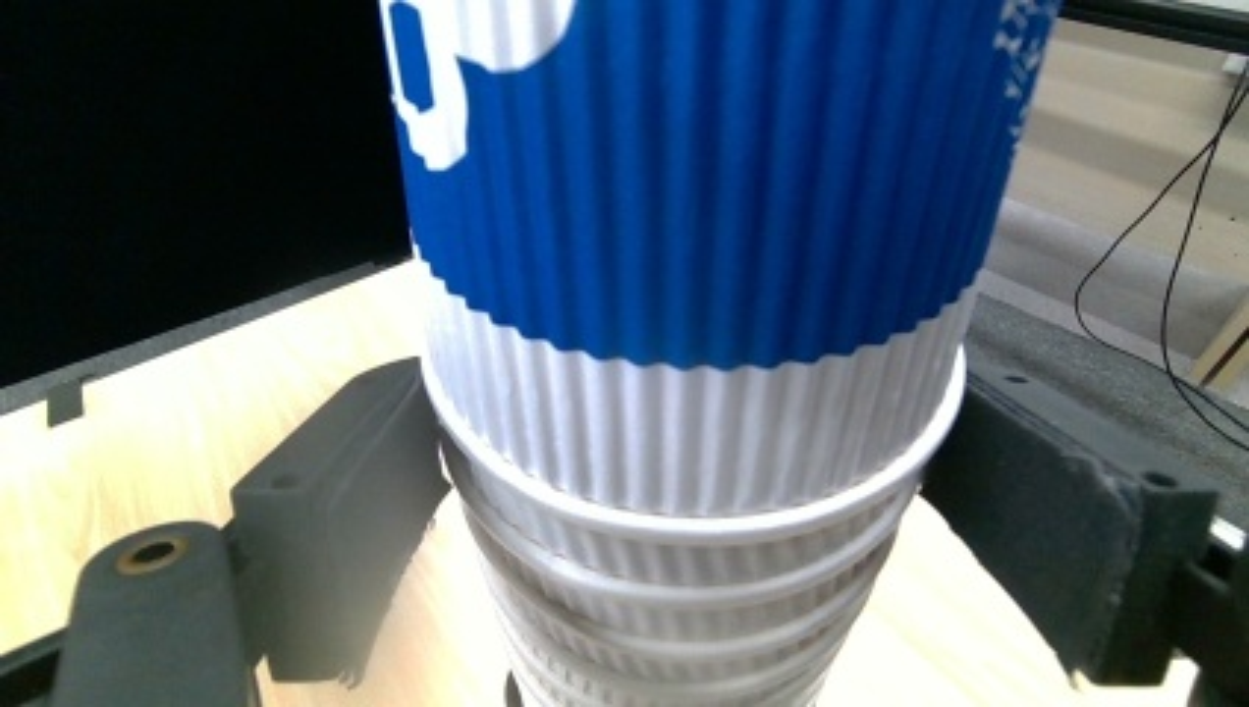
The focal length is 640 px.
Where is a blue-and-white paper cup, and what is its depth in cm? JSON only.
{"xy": [705, 169], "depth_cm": 4.3}
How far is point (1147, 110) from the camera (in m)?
1.24
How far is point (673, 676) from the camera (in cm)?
7.8
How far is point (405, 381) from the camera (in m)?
0.08
